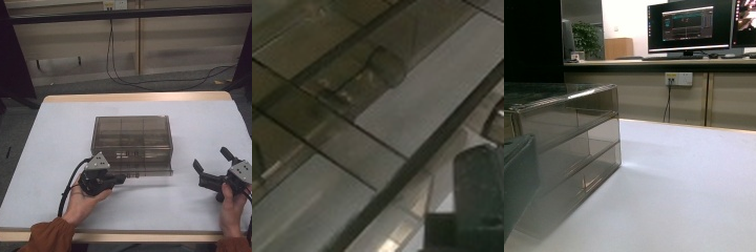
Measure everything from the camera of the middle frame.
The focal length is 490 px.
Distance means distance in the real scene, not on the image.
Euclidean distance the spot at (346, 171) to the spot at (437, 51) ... 3 in
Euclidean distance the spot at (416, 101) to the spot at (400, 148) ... 1 in
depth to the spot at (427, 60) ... 8 in
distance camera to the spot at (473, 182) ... 4 in
